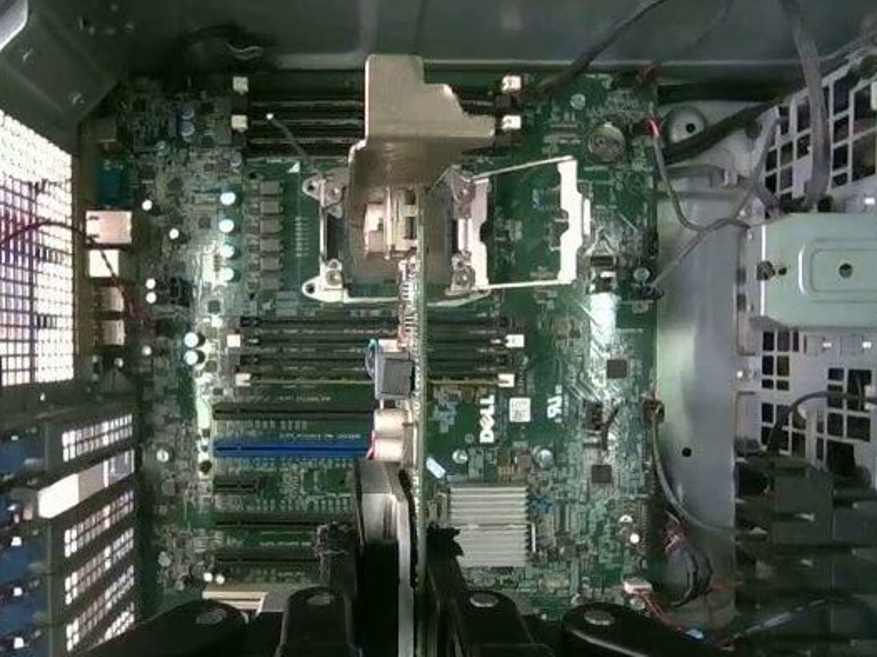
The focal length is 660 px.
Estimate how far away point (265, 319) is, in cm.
35.7
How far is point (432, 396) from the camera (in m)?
0.361
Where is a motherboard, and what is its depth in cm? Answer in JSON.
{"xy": [264, 366], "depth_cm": 35.8}
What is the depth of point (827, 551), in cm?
28.4
